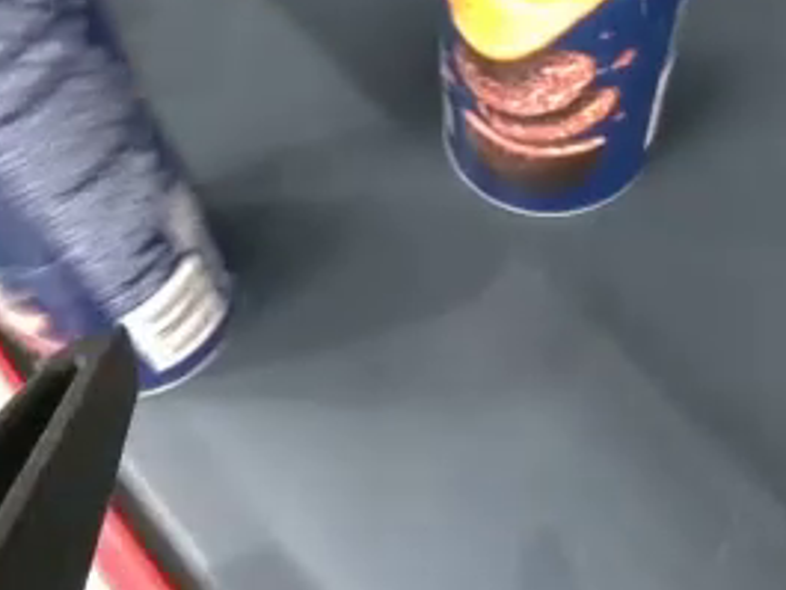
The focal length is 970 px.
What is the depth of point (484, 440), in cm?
26.4
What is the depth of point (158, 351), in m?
0.255
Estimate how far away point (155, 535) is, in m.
0.262
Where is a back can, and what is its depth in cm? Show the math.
Location: (556, 25)
Edges: (446, 38), (674, 38)
Span in the image = 674 - 446 = 228 px
True span ≈ 5.6 cm
Distance = focal length * true span / span in the image = 970 * 5.6 / 228 = 23.8 cm
